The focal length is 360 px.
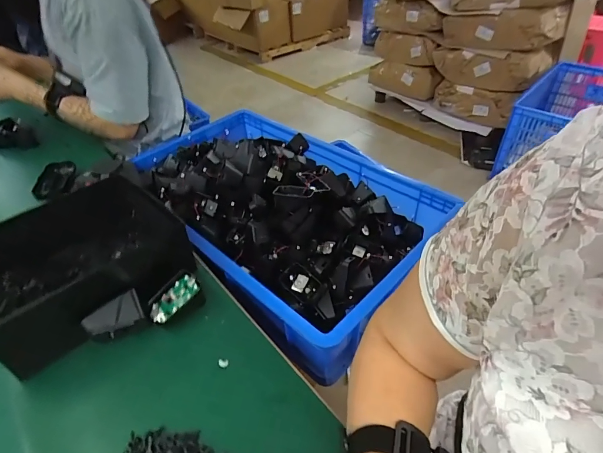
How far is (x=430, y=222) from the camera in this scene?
0.701 meters

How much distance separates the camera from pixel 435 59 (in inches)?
72.19

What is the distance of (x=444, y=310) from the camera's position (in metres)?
0.249

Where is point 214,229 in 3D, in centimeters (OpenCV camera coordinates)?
(-15.7, 0.5, 66.2)

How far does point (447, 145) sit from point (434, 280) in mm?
1898

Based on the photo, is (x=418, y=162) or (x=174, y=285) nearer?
(x=174, y=285)

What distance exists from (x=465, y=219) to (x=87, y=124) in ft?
2.612

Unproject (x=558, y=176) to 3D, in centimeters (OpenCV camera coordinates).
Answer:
(12.0, -2.3, 17.0)

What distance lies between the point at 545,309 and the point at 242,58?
2759 mm

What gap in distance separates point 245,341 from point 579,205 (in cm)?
36.1

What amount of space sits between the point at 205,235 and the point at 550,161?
21.83 inches

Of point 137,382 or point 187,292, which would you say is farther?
point 187,292

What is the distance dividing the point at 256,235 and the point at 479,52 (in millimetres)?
1562

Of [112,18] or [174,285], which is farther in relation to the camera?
[112,18]

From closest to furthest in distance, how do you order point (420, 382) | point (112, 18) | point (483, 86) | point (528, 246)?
1. point (528, 246)
2. point (420, 382)
3. point (112, 18)
4. point (483, 86)

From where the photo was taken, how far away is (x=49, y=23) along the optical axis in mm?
706

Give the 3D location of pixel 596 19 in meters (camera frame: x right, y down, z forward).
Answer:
(1.225, -0.858, 1.515)

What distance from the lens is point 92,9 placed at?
633 mm

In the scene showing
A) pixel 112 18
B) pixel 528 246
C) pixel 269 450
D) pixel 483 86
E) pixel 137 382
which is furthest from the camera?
pixel 483 86

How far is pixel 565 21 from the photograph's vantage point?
4.672 feet

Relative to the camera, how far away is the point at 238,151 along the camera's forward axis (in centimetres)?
70.8

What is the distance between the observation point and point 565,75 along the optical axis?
4.980 ft

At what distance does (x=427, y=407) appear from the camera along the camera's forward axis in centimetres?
28.8
